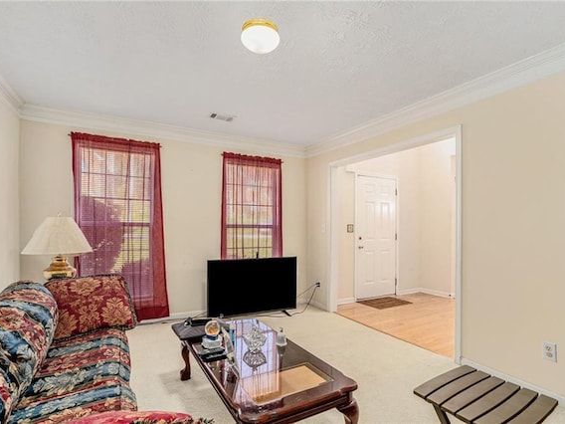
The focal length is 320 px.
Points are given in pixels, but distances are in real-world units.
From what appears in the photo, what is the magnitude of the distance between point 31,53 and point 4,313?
191 cm

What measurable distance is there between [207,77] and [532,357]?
3414 millimetres

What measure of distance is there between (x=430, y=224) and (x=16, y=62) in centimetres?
613

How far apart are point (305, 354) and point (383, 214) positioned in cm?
397

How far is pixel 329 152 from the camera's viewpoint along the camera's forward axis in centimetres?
473

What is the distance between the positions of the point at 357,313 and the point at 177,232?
2.78 meters

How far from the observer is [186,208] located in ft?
14.0

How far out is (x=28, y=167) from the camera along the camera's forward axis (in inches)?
138

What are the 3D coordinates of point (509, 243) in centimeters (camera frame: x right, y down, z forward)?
(184, 25, 251)

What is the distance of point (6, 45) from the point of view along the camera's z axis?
89.3 inches

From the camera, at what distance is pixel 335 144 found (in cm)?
455

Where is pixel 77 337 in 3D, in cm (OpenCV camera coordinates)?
(-141, 86, 219)

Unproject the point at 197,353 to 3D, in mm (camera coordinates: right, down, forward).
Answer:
(-580, 968, 2168)

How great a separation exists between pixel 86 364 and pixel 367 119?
3.49 meters

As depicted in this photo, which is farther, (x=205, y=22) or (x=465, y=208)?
(x=465, y=208)

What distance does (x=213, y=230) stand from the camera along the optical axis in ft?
14.5

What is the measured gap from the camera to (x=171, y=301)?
417cm

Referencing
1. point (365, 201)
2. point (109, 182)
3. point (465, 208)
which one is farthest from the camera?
point (365, 201)

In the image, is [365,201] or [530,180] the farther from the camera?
[365,201]

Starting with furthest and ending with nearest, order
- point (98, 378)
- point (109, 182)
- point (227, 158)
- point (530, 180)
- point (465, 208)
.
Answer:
point (227, 158)
point (109, 182)
point (465, 208)
point (530, 180)
point (98, 378)

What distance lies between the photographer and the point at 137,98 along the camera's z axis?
3198 millimetres

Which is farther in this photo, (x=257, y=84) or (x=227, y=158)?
(x=227, y=158)

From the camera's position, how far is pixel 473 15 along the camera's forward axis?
1866 millimetres
